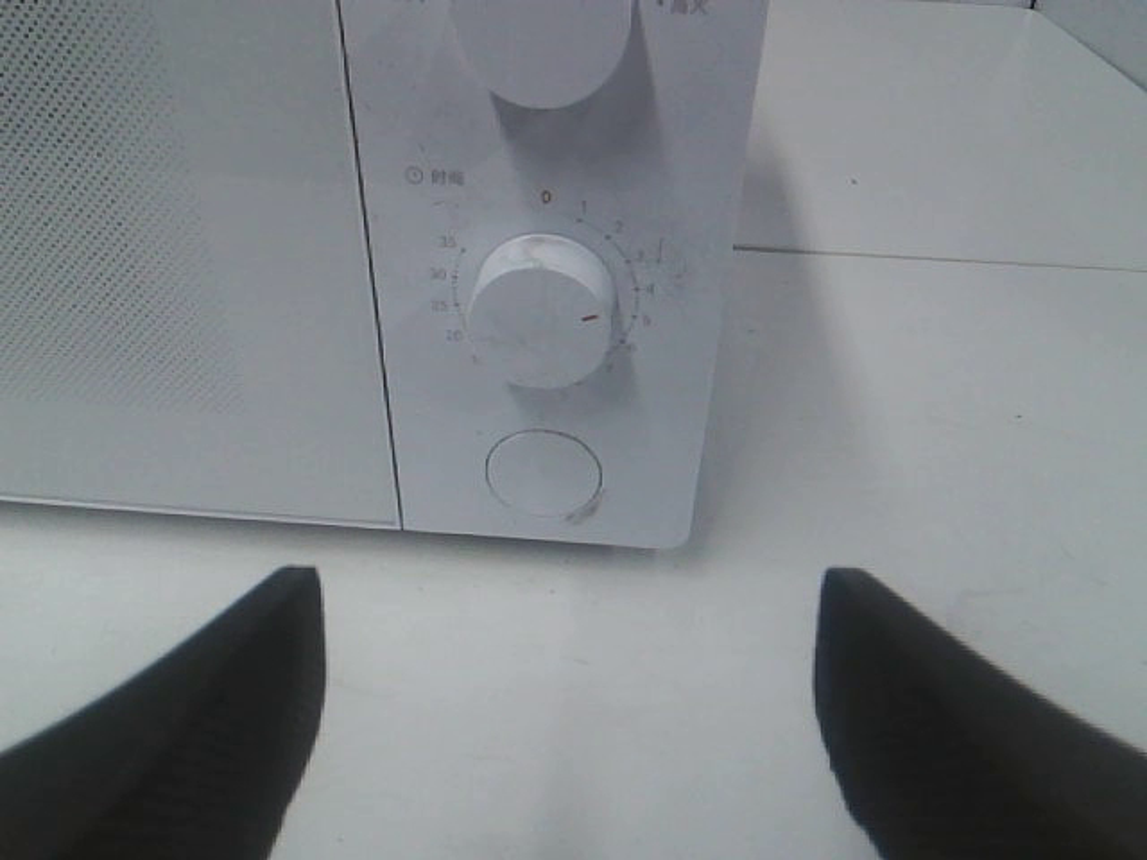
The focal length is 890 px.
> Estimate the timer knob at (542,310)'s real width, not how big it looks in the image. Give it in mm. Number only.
36
